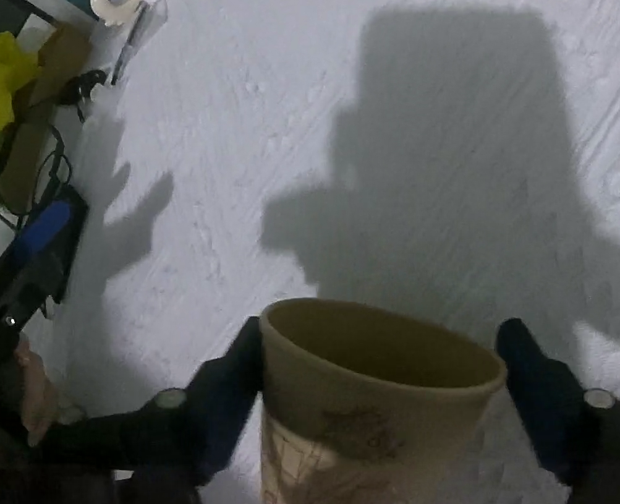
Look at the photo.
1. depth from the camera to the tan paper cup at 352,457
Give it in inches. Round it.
Depth: 3 inches.
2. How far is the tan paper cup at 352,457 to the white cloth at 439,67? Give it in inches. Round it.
That's roughly 6 inches.
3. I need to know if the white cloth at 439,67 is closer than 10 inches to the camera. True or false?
true
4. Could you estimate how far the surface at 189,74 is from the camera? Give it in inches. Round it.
The surface at 189,74 sits about 11 inches away.
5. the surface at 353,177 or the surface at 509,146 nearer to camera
The surface at 509,146 is nearer the lens.
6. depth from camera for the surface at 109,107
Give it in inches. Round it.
It's about 14 inches away.
